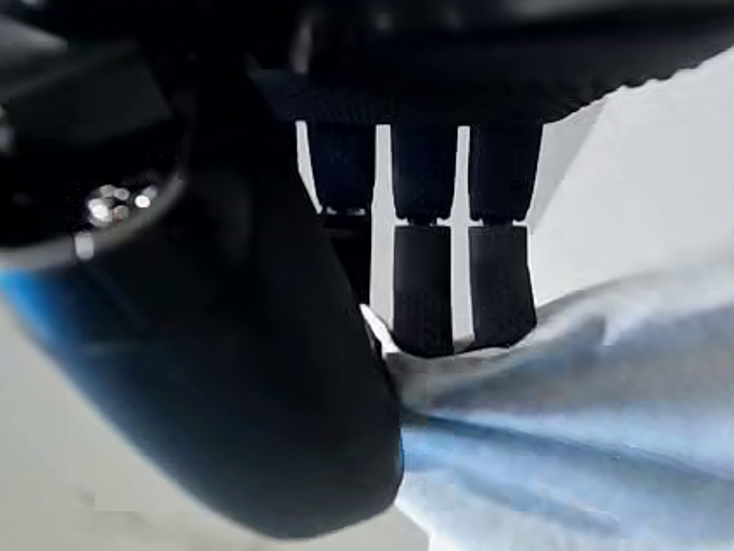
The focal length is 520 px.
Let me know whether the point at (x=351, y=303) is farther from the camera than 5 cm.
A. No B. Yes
B
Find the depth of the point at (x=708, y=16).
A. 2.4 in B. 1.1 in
A
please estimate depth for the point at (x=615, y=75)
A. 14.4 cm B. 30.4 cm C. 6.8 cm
C
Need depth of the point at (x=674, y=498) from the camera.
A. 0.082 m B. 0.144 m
B
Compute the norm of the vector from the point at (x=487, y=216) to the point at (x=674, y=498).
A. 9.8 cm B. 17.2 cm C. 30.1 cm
A
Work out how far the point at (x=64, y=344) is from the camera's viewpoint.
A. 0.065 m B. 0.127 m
A
